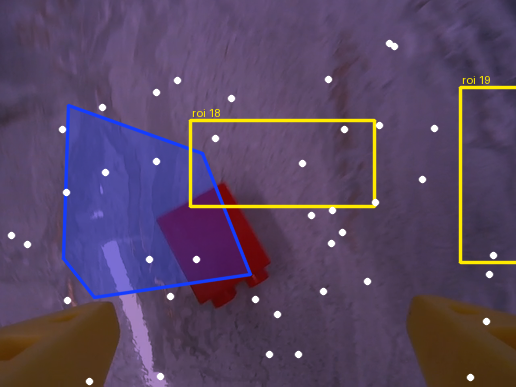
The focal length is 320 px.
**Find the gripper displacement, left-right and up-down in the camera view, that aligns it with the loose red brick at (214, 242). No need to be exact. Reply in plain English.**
About 2 cm left and 0 cm up.

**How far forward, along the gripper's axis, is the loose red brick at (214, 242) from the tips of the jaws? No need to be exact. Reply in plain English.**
3 cm in the pointing direction.

